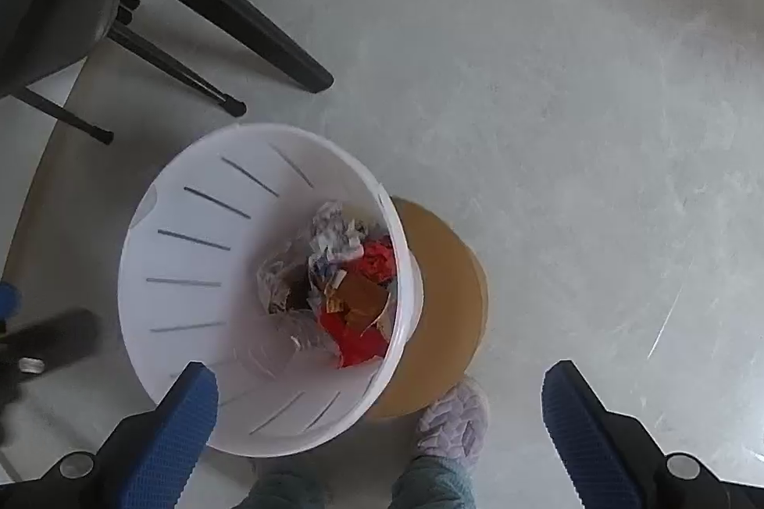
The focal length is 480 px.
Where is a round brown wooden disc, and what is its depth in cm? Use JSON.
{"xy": [449, 291], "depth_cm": 59.8}
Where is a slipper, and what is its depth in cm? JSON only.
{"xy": [453, 418], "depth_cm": 75.0}
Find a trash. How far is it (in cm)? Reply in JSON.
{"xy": [341, 282], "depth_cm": 48.4}
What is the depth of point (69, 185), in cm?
116.2
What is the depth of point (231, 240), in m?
0.473
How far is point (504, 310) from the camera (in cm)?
79.5
